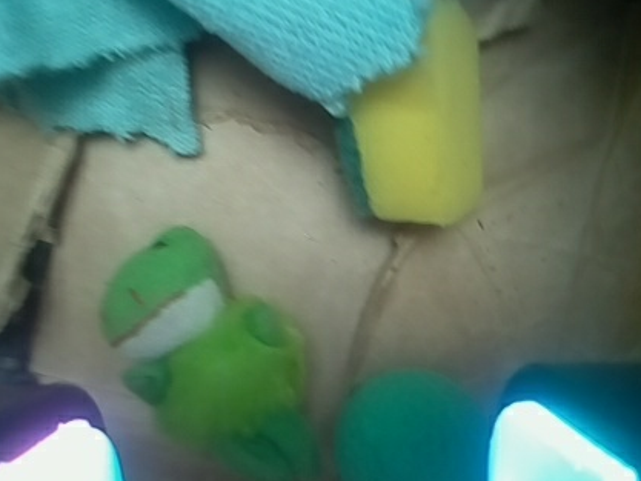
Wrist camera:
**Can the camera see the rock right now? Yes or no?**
no

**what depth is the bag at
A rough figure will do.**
no bag visible

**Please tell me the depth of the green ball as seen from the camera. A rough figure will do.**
14 centimetres

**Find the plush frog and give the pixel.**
(215,360)

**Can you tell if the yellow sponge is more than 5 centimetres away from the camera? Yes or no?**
yes

